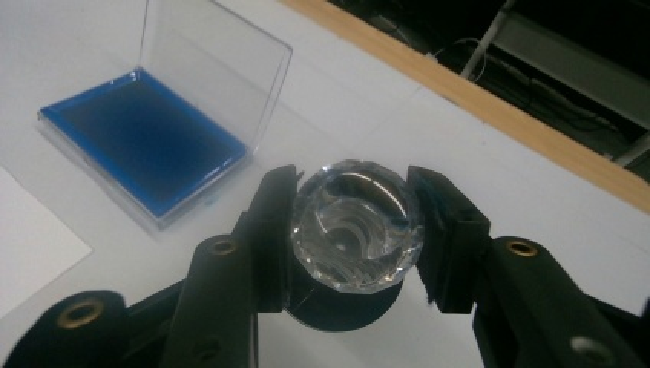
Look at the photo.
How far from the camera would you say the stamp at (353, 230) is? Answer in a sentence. The estimated depth of the stamp at (353, 230) from the camera is 8.8 centimetres.
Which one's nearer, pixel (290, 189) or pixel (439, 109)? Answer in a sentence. Measured from the camera, the closer of pixel (290, 189) and pixel (439, 109) is pixel (290, 189).
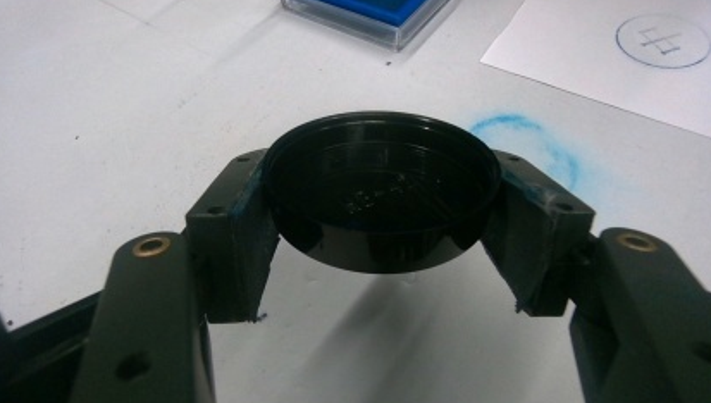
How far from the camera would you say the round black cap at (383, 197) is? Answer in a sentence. The estimated depth of the round black cap at (383, 197) from the camera is 10.5 centimetres.
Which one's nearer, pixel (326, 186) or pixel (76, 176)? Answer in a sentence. Measured from the camera, the closer of pixel (326, 186) and pixel (76, 176) is pixel (326, 186).
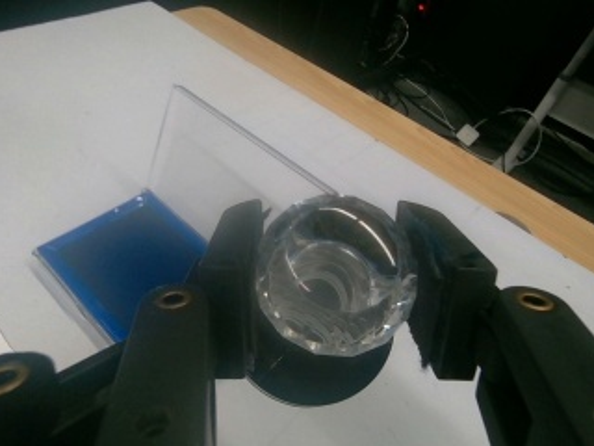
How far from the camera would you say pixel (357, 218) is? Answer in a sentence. The estimated depth of pixel (357, 218) from the camera is 9.1 centimetres.
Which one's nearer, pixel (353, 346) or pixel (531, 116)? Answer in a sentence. Measured from the camera, the closer of pixel (353, 346) and pixel (531, 116) is pixel (353, 346).
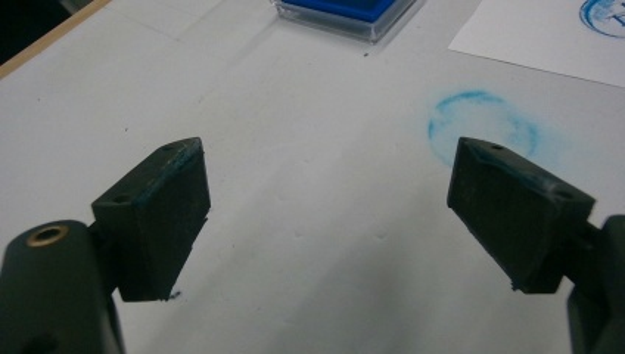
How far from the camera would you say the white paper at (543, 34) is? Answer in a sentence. The estimated depth of the white paper at (543, 34) from the camera is 17.0 centimetres.
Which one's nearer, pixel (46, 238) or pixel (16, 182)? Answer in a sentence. Measured from the camera, the closer of pixel (46, 238) and pixel (16, 182) is pixel (46, 238).
